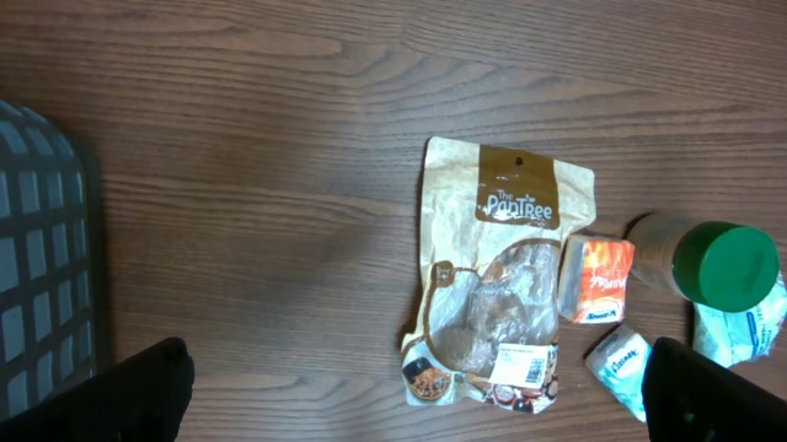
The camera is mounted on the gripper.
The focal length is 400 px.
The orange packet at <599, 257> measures 2.1 inches across.
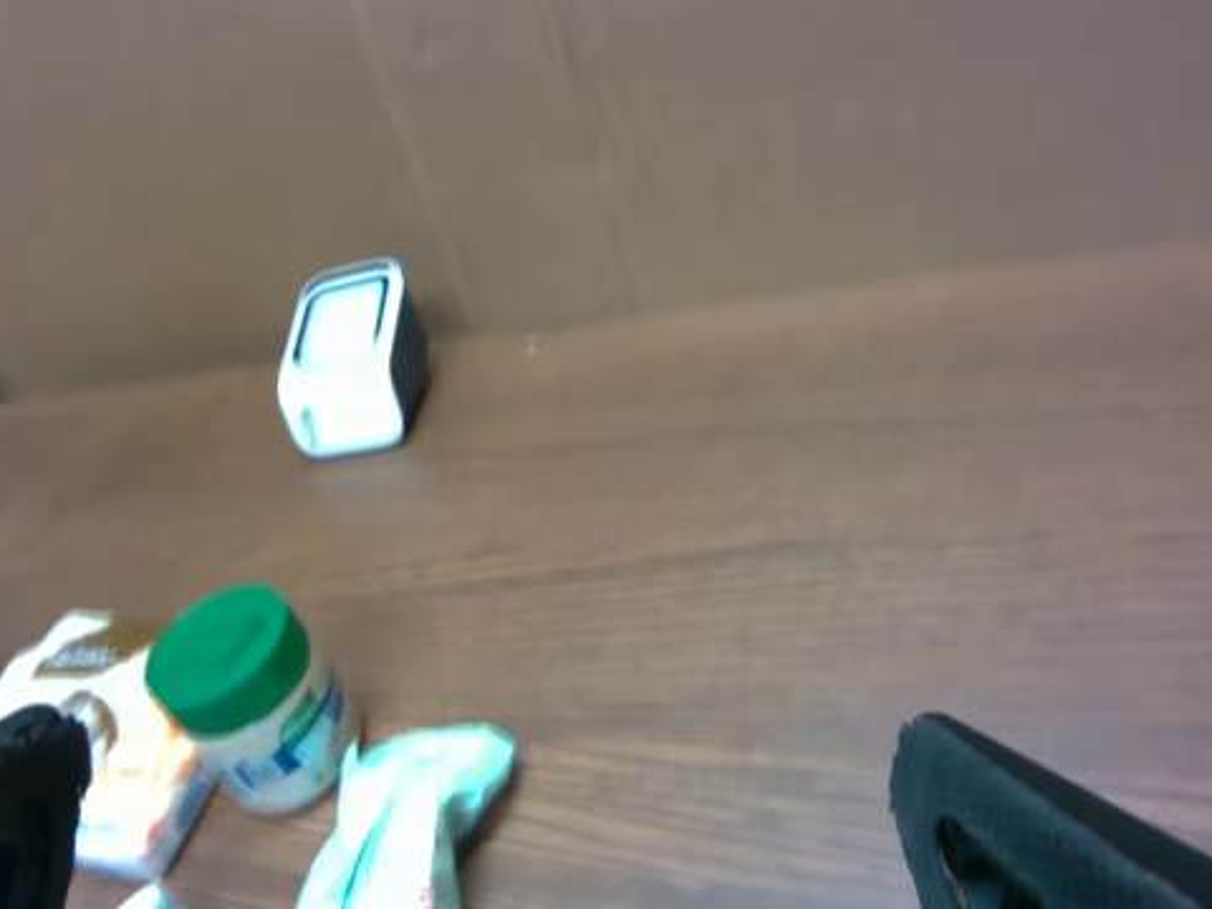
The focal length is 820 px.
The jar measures 2.3 inches across.
